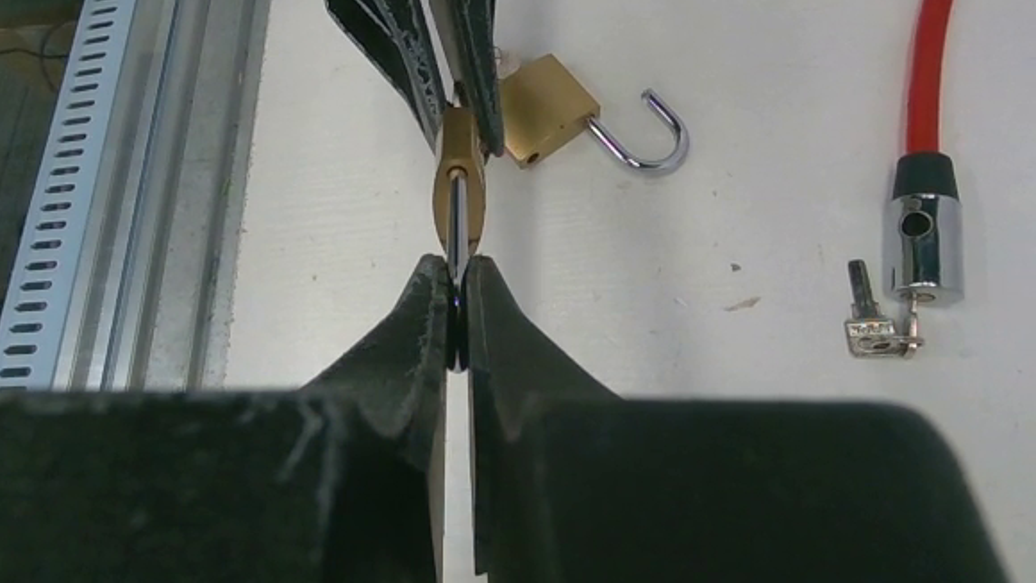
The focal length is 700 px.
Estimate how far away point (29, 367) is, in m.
0.339
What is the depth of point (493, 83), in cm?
19.5
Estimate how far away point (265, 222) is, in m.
0.347
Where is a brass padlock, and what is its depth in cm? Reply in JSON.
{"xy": [545, 104], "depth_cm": 32.9}
